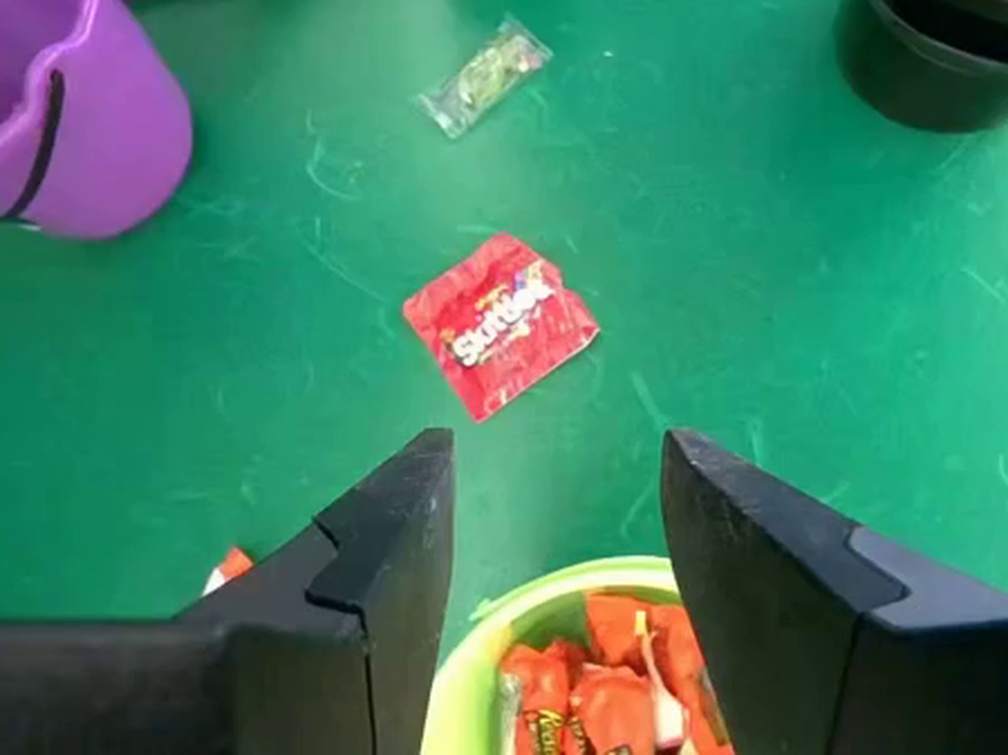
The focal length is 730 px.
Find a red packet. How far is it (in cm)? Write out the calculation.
Pixel: (502, 325)
Opposite edges: (439, 364), (559, 277)
Size in the image = √((559 − 439)² + (364 − 277)²) = 148 px
Physical size ≈ 7.6 cm
Depth = focal length × physical size ÷ size in the image = 730 × 7.6 ÷ 148 = 37.5 cm
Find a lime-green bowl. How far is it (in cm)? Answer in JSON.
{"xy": [538, 612], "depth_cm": 25.1}
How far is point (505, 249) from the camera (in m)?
0.38
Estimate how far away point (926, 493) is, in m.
0.34
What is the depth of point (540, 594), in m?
0.24
